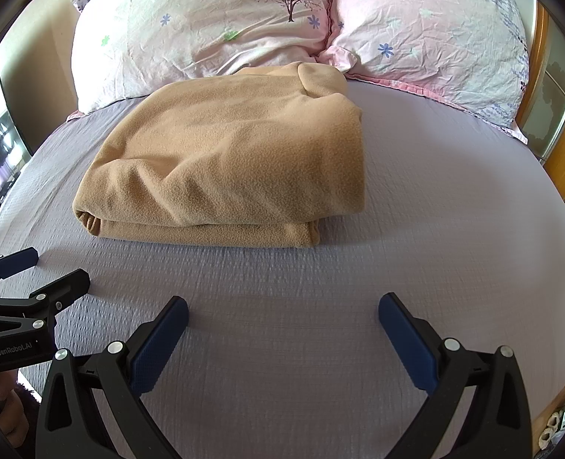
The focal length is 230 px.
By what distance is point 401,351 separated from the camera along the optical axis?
76 mm

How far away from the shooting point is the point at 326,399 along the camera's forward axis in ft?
0.273

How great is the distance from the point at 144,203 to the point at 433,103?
43.5cm

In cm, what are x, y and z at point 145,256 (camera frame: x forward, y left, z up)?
(12.7, 8.8, -1.7)

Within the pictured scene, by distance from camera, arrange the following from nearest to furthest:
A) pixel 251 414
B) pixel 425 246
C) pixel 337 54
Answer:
pixel 251 414 < pixel 425 246 < pixel 337 54

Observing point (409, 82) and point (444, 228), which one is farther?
point (409, 82)

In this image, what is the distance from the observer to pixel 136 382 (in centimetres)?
5.0

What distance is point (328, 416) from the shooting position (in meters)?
0.078

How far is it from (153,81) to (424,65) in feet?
1.467

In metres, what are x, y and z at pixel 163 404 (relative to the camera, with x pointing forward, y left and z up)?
(0.078, 0.060, -0.088)

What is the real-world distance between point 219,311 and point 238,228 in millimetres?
46

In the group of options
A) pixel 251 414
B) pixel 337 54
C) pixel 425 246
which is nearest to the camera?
pixel 251 414

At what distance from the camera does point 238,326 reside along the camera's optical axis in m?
0.105

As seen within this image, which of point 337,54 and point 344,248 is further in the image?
point 337,54

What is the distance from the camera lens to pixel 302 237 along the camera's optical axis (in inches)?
4.77

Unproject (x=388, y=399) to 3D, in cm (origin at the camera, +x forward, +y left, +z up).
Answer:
(8.0, -5.1, -8.2)

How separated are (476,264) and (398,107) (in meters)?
0.235

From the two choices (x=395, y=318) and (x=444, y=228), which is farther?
(x=444, y=228)

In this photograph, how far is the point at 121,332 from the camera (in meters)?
0.099

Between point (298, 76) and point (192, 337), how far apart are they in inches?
9.36

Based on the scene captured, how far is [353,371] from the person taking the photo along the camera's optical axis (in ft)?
0.296

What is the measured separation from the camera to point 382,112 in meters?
0.232

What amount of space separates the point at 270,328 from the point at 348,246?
0.064 meters
